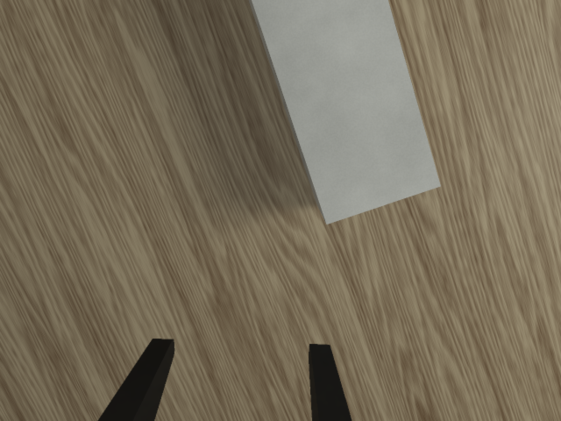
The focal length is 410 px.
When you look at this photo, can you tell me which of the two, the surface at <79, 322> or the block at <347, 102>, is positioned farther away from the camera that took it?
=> The surface at <79, 322>
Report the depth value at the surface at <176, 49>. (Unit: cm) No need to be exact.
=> 26 cm
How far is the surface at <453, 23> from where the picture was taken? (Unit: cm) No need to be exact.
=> 26 cm
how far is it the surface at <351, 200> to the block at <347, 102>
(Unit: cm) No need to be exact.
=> 5 cm
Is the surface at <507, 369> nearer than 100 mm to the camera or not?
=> No
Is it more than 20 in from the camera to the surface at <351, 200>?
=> No
